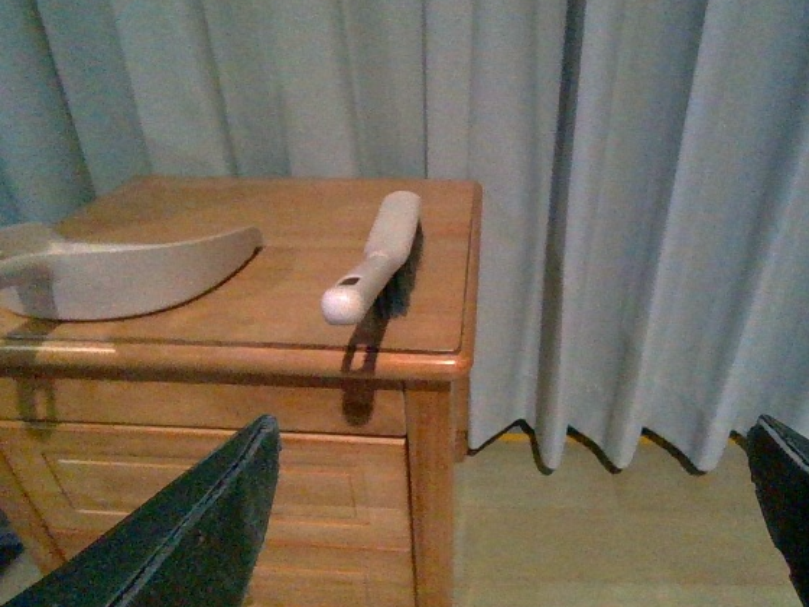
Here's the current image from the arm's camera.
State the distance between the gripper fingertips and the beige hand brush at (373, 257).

About 0.309 m from the beige hand brush at (373, 257).

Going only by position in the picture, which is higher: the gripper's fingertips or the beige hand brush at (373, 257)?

The beige hand brush at (373, 257) is higher in the picture.

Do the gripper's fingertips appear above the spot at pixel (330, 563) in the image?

Yes.

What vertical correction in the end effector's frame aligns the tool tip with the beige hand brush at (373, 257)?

The TCP, moving up or down in gripper coordinates to center on the beige hand brush at (373, 257), needs to go 0.100 m down.

